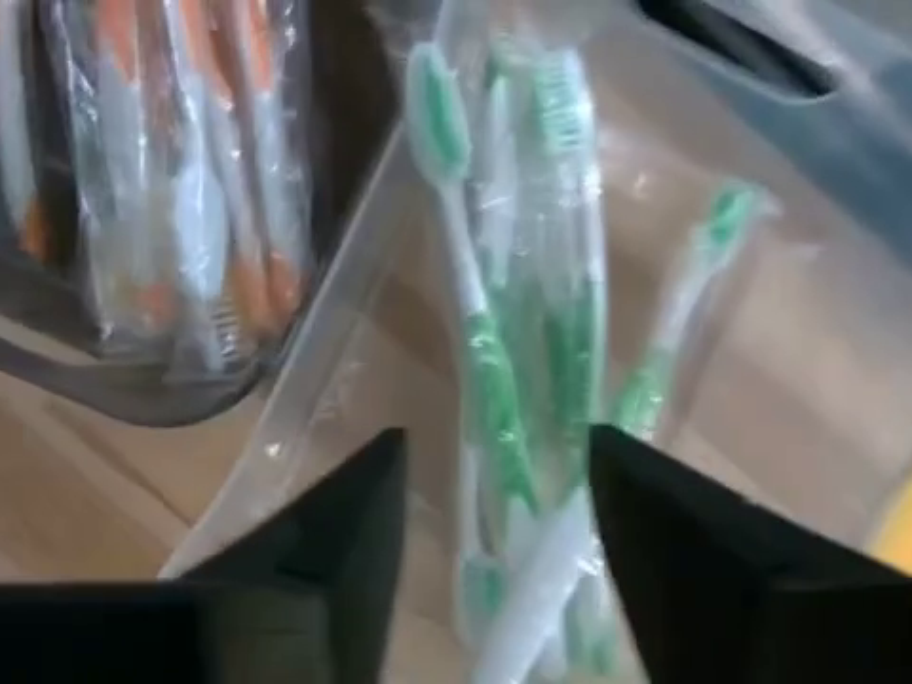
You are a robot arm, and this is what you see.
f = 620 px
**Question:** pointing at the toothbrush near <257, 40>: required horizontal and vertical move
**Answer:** Jog 6.1cm left and 7.3cm up.

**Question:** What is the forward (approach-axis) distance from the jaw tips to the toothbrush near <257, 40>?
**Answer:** 8.1cm along the approach axis.

